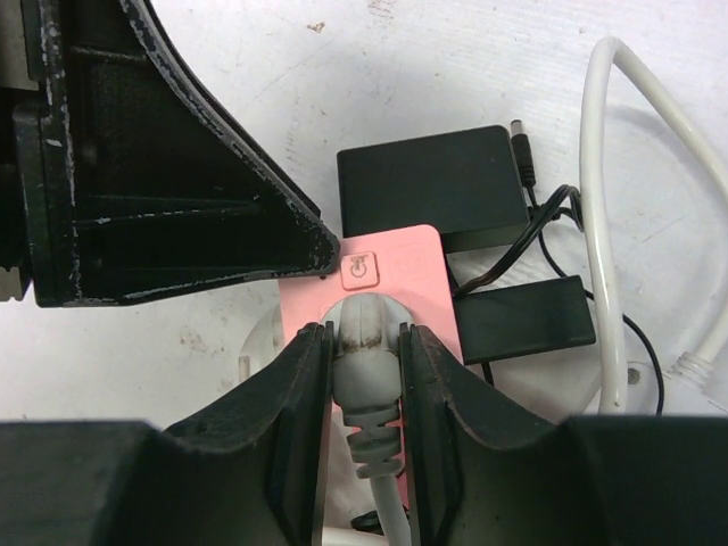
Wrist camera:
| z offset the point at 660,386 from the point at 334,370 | 6.6 centimetres. |
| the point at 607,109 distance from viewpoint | 22.3 centimetres. |
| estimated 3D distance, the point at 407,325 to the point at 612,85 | 16.6 centimetres. |
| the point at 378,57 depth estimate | 26.8 centimetres. |
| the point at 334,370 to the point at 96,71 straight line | 9.3 centimetres. |
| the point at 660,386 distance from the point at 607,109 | 12.5 centimetres. |
